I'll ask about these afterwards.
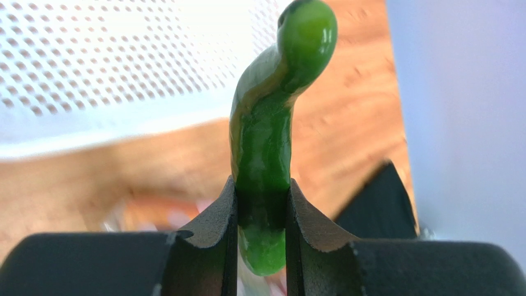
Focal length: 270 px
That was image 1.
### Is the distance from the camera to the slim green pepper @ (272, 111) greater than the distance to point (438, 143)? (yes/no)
No

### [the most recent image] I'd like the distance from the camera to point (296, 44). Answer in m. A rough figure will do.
0.08 metres

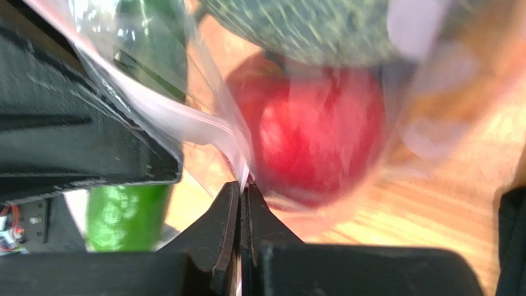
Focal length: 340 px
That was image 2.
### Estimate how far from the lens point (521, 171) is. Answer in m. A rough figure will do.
0.18 metres

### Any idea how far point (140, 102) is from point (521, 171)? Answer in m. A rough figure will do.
0.19 metres

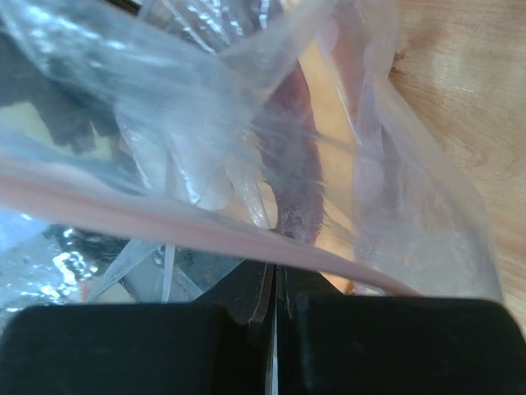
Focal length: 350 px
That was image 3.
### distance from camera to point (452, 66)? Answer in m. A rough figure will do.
0.17 metres

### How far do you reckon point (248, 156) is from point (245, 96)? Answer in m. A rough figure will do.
0.04 metres

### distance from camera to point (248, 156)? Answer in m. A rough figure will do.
0.23 metres

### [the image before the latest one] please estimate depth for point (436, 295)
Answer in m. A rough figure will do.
0.03 metres

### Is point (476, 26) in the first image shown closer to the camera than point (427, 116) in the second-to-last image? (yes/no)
No

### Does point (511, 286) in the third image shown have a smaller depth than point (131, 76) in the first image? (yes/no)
Yes

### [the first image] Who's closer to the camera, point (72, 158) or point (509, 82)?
Point (72, 158)

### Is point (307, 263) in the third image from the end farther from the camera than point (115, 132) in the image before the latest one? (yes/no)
No

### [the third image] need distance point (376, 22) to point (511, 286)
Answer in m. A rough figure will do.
0.16 metres

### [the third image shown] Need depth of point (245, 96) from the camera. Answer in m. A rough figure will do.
0.22 metres

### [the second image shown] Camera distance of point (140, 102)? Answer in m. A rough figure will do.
0.10 metres

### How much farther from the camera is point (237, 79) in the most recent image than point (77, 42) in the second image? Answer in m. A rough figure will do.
0.13 metres

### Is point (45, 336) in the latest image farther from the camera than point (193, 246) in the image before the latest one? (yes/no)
No

